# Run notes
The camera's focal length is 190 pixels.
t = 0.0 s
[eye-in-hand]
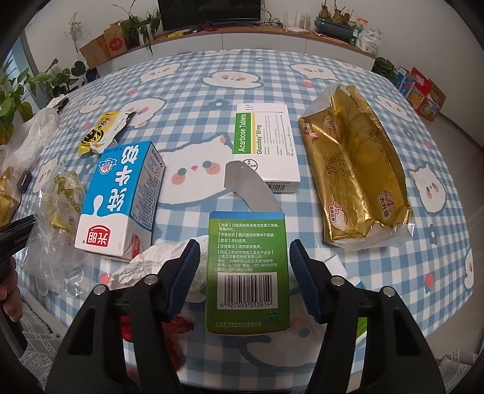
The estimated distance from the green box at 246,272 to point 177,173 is thirteen centimetres.
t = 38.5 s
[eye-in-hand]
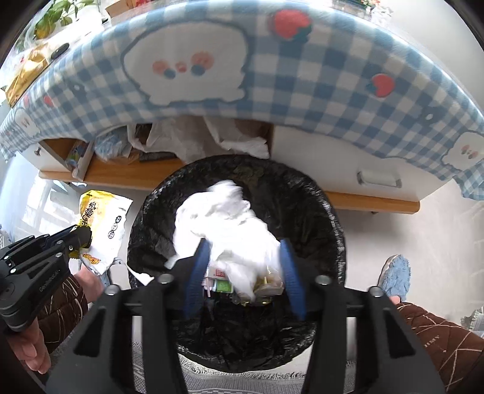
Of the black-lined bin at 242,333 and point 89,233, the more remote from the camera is the black-lined bin at 242,333.
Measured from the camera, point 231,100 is fourteen centimetres away.
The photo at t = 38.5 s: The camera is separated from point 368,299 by six centimetres.
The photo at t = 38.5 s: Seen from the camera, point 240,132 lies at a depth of twenty-four centimetres.
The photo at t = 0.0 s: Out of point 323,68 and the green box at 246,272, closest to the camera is the green box at 246,272.
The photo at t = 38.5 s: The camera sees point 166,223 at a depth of twenty-six centimetres.
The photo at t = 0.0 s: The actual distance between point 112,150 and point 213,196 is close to twelve centimetres.
